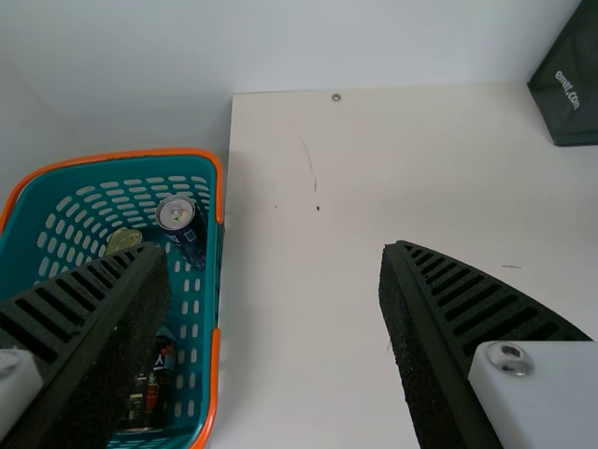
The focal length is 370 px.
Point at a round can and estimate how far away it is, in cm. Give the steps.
Position in the image: (179, 219)
Edge pixels: (172, 243), (202, 218)
Size in pixels = √((202 − 172)² + (243 − 218)²) = 39 px
Real size ≈ 5.4 cm
Depth = focal length × real size ÷ size in pixels = 370 × 5.4 ÷ 39 = 51.2 cm
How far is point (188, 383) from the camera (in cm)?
53.3
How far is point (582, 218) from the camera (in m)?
0.48
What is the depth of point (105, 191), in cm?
54.5
